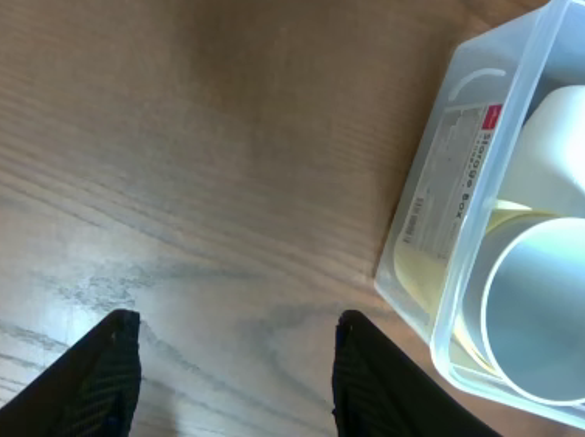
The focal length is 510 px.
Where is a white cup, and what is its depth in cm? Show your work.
Location: (557, 299)
Endpoints: (532, 399), (583, 219)
Size in pixels = sqrt((583 - 532)^2 + (399 - 219)^2) = 187 px
Physical size: about 7.4 cm
Distance from the camera = focal length * physical size / size in pixels = 510 * 7.4 / 187 = 20.2 cm
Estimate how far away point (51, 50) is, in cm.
28.1
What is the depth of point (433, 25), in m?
0.30
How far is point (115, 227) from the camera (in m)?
0.29
